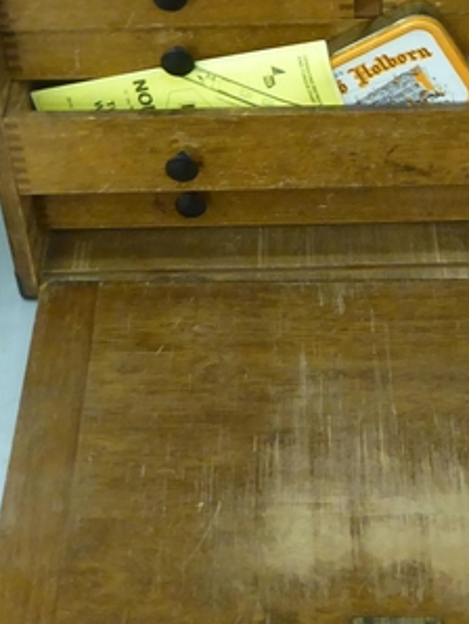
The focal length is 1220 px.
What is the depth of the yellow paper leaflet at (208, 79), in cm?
101.5
